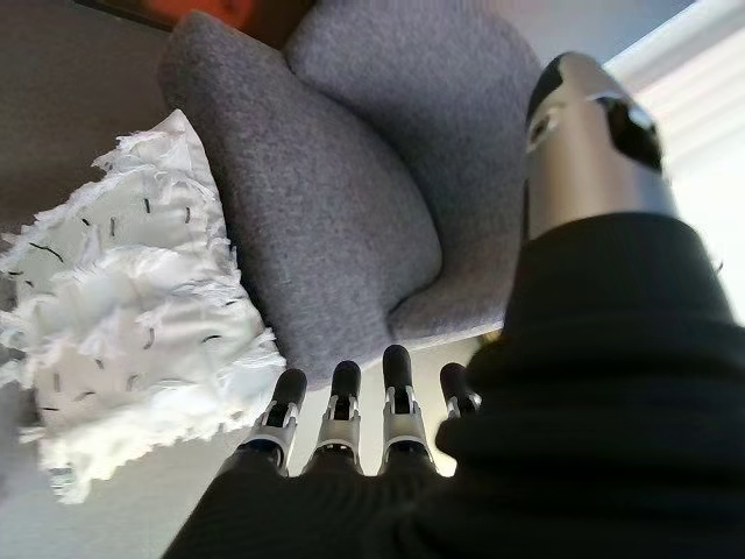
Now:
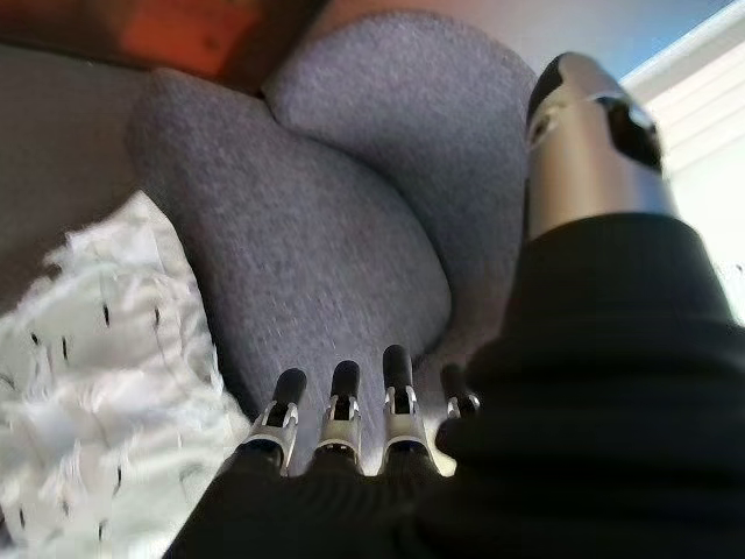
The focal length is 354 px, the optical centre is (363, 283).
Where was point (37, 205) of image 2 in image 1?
[71, 137]
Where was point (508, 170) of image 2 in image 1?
[501, 138]
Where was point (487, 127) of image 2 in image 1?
[485, 96]
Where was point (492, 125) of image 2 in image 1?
[490, 94]
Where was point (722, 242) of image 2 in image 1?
[707, 233]
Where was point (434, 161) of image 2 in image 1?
[435, 127]
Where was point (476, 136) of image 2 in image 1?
[475, 105]
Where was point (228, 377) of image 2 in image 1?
[242, 276]
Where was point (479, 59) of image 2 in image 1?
[480, 31]
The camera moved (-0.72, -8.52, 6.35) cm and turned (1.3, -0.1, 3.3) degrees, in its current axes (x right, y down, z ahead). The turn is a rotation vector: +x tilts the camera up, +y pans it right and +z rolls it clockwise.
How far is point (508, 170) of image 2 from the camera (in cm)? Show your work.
In image 1: (501, 138)
Lens distortion: small
With the camera's turn undone = (501, 138) rotated by (-1.3, 0.1, -3.3) degrees = (492, 140)
Parallax in y = 140 − 170 = -30 px
Pixels from centre = 140 − 283 = -143 px
Depth = (focal length × move down − pixels from centre × move ahead) / parallax = (354 × (-8.52) − (-143) × 6.35) / (-30) = (-3016.08 − (-908.05)) / (-30) = -2108.03 / (-30) = 70.3 cm
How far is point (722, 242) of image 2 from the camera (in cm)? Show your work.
In image 1: (707, 233)
Lens distortion: small
With the camera's turn undone = (707, 233) rotated by (-1.3, 0.1, -3.3) degrees = (704, 221)
Parallax in y = 221 − 242 = -21 px
Pixels from centre = 221 − 283 = -62 px
Depth = (focal length × move down − pixels from centre × move ahead) / parallax = (354 × (-8.52) − (-62) × 6.35) / (-21) = (-3016.08 − (-393.7)) / (-21) = -2622.38 / (-21) = 124.9 cm
